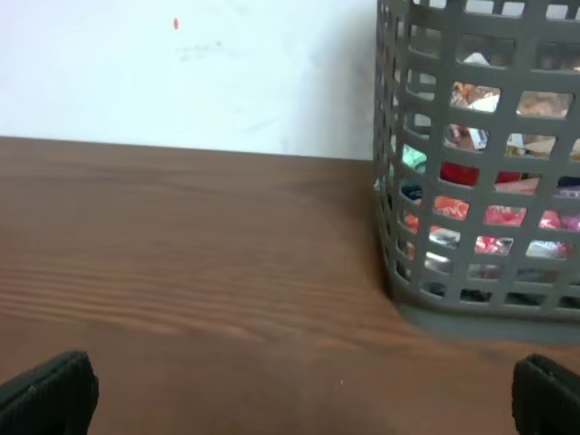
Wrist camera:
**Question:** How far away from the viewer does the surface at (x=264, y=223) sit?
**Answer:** 18.3 in, roughly.

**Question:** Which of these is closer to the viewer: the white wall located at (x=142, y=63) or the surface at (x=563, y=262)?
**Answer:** The surface at (x=563, y=262), it seems.

